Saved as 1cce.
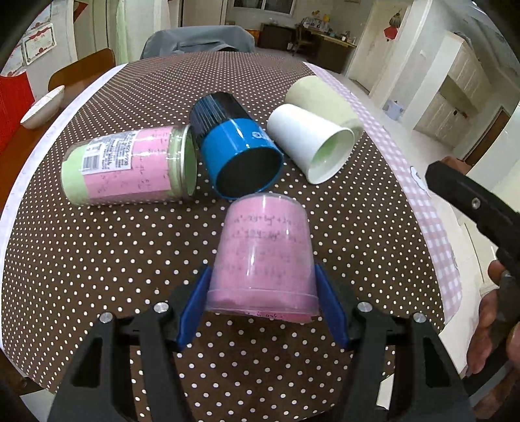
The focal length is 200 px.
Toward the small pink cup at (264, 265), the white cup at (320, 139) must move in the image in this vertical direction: down.
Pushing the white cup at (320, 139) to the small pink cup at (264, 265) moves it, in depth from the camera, closer
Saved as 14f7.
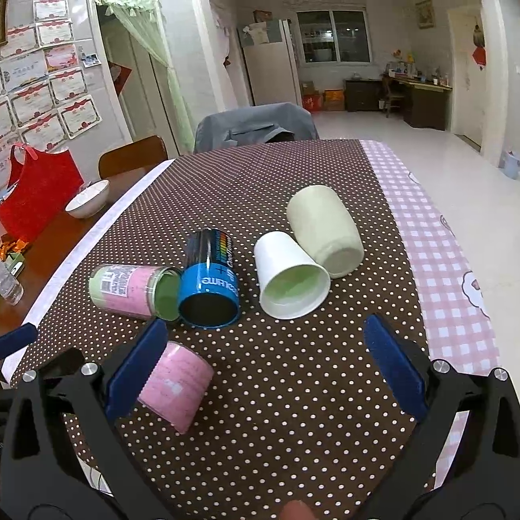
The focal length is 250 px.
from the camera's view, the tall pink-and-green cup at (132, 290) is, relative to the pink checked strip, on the left.
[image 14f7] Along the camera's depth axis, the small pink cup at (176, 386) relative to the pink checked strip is closer.
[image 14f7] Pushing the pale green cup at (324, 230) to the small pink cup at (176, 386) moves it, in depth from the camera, closer
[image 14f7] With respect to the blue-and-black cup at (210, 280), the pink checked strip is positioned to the right in the frame.
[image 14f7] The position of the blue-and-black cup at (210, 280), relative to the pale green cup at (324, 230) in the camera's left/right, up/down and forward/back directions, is 4.7in to the left, 2.0in down and 0.9in back.
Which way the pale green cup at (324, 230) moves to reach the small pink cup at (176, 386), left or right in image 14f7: left.
